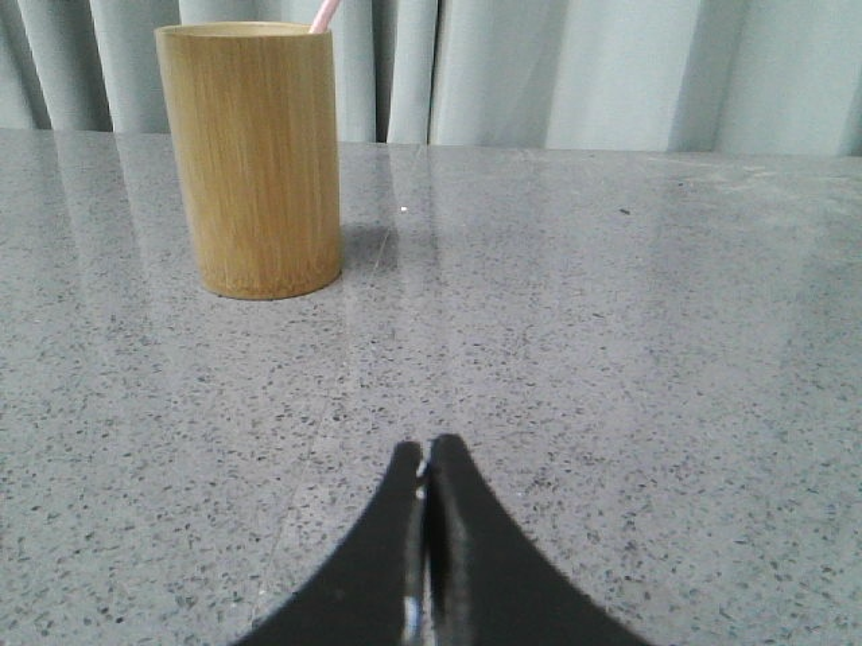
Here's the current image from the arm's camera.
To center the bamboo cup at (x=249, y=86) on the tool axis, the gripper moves 83 millimeters left and 59 millimeters up.
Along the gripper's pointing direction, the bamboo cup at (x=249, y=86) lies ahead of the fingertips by 213 millimeters.
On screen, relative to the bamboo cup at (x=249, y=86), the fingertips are lower.
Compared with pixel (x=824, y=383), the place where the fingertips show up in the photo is lower.
